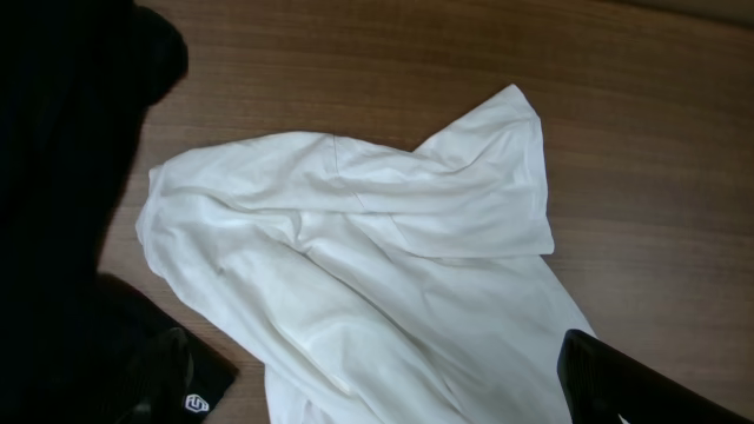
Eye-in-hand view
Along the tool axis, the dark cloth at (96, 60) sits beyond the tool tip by 24.5 centimetres.
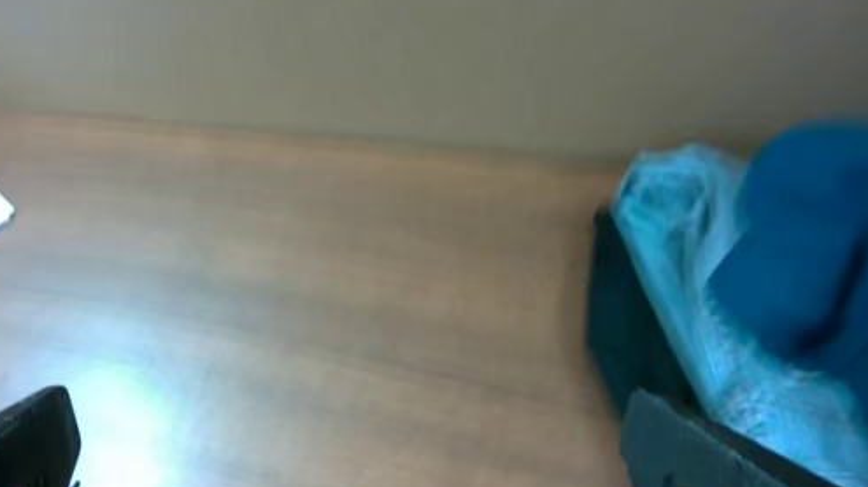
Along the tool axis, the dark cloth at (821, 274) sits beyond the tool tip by 19.4 centimetres.
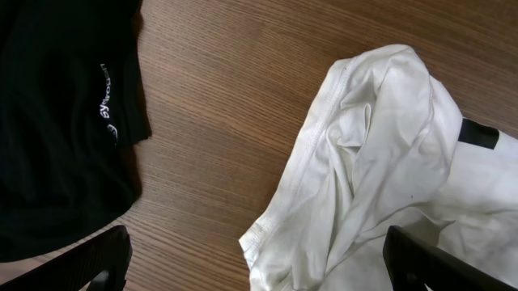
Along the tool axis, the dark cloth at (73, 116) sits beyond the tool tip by 14.3 centimetres.
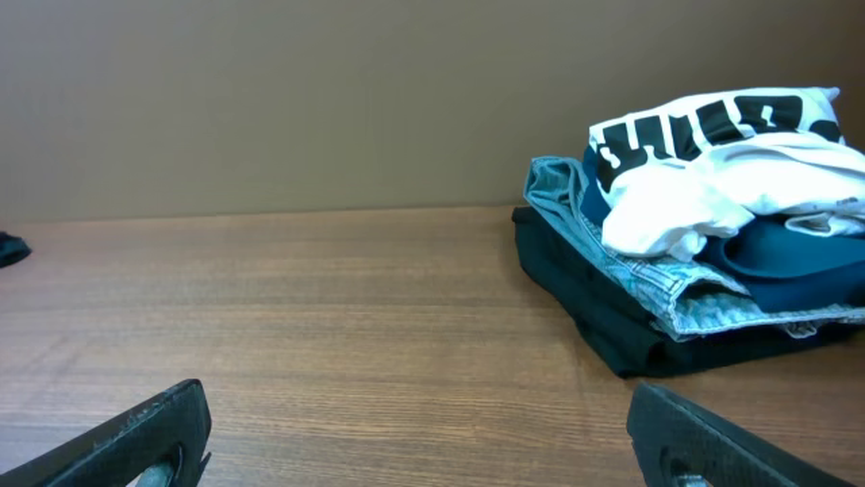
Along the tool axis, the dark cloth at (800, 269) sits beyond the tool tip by 17.4 centimetres.
